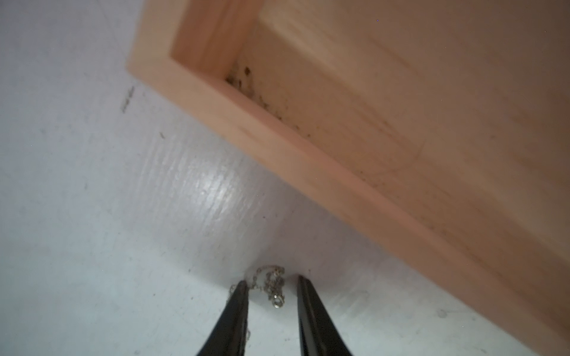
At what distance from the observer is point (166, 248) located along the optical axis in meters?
0.097

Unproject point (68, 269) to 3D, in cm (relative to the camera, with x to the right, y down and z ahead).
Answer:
(-10.8, 4.5, 10.4)

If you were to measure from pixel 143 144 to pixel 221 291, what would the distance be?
2.98 inches

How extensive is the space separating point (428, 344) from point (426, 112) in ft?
0.370

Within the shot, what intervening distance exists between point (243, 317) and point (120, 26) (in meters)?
0.111

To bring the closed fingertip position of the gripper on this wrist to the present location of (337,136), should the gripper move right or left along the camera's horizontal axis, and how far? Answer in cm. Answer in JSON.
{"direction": "right", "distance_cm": 2.3}

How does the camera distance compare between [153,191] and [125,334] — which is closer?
[153,191]

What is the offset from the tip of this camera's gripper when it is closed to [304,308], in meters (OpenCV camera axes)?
(0.011, -0.002, -0.017)

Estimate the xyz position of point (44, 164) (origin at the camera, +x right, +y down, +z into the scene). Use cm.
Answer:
(-10.0, -0.5, 8.7)

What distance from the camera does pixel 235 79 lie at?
0.071 m

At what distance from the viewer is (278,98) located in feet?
0.236

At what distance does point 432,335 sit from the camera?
0.103m

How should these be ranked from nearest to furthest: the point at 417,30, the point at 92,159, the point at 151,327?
the point at 417,30
the point at 92,159
the point at 151,327

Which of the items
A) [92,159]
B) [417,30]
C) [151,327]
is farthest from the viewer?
[151,327]

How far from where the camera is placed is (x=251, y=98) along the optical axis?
0.072 meters

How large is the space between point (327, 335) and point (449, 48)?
95 millimetres

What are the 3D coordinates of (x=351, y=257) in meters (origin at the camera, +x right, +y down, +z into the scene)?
(0.035, 0.034, 0.092)

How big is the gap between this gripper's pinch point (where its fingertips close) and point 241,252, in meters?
0.024

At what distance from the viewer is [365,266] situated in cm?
9.3

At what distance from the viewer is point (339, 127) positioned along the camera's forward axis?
74mm

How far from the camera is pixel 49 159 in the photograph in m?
0.086

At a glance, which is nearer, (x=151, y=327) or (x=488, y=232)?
(x=488, y=232)

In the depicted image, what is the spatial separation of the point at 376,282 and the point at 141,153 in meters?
0.119

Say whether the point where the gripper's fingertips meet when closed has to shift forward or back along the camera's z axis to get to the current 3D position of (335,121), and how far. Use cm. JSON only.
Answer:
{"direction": "back", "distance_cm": 2.2}

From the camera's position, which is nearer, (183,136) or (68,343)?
(183,136)

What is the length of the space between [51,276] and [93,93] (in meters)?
0.098

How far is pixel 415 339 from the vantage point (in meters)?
0.105
